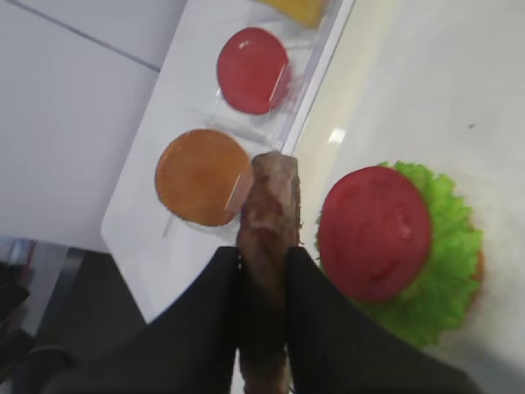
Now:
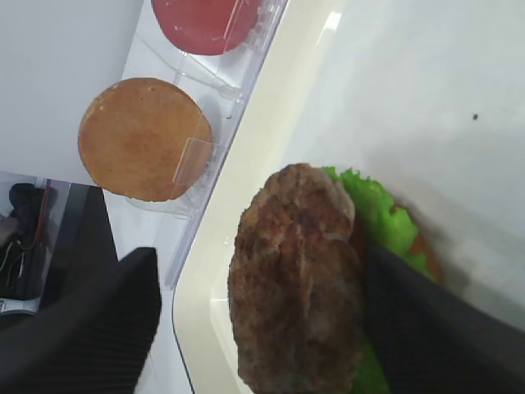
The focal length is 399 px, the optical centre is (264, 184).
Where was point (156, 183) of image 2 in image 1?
[211, 210]
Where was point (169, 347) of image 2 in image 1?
hidden
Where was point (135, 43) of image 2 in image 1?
[148, 121]
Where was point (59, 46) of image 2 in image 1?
[79, 122]
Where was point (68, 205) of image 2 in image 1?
[62, 272]
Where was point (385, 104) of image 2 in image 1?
[403, 130]
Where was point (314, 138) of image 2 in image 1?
[350, 159]
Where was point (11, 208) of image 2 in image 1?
out of view
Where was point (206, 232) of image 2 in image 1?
hidden
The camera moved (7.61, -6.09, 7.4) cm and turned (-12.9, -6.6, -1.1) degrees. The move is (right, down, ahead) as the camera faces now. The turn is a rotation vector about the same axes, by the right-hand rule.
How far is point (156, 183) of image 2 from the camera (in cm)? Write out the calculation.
Match in image 1: (211, 210)
Lens distortion: small
Corrected for the turn = (211, 210) rotated by (12.9, 6.6, 1.1) degrees = (258, 119)
Parallax in x = 258 - 156 = 102 px
Pixels from centre = 258 - 264 = -6 px
Depth = (focal length * move right - pixels from centre * move ahead) / parallax = (399 * 7.61 - (-6) * 7.4) / 102 = (3036.39 - (-44.4)) / 102 = 3080.79 / 102 = 30.2 cm
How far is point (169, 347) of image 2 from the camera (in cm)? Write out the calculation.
Match in image 1: hidden, so can't triangulate
Depth by eye ≈ 33.1 cm
